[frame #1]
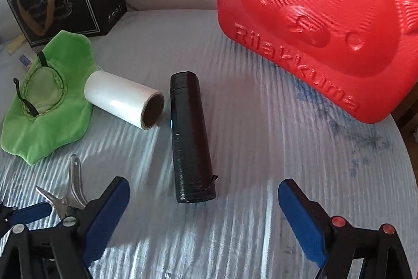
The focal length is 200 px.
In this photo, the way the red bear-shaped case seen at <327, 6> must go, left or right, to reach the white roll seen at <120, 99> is left.
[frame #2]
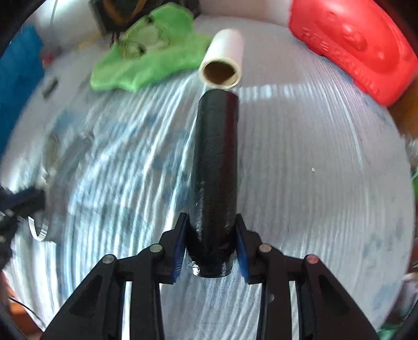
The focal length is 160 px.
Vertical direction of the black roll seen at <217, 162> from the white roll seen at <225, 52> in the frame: down
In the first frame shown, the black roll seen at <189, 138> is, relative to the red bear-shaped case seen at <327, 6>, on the left.
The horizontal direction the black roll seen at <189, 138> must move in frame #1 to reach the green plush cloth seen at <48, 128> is left.
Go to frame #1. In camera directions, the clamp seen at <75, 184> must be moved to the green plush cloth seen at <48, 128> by 6 cm left, 6 cm up and 2 cm forward.
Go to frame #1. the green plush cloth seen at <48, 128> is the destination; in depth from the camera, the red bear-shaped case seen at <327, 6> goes farther
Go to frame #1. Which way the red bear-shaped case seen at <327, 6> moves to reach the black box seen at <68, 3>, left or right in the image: left.
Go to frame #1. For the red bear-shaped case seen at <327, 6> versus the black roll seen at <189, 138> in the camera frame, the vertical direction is up.
